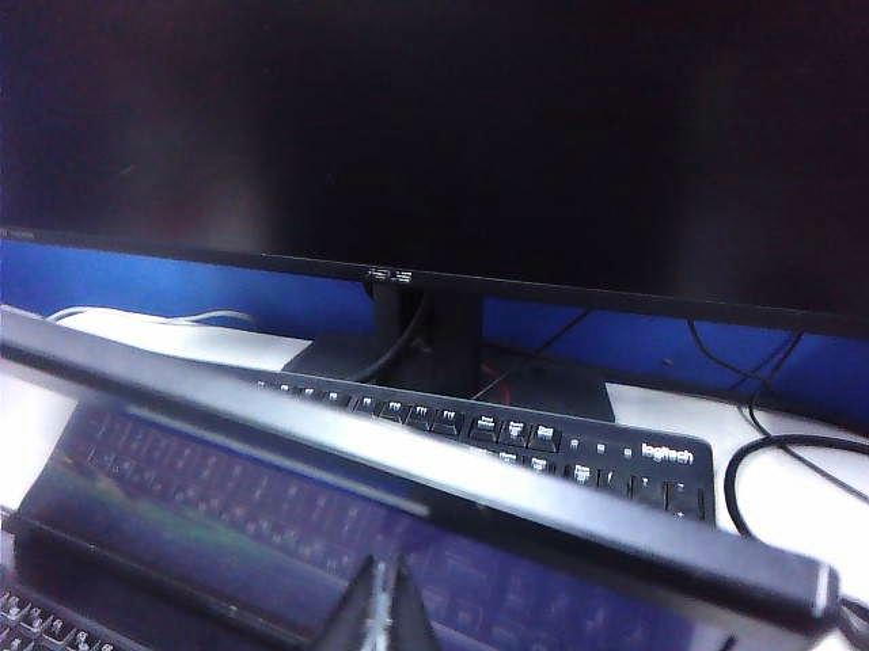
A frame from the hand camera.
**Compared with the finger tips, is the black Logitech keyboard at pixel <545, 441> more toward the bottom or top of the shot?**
top

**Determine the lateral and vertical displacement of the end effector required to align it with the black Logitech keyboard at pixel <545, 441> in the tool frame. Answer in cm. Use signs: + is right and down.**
[6.9, 18.5]

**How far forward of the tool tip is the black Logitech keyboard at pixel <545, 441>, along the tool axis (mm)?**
232

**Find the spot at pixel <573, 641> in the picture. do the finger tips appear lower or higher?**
higher

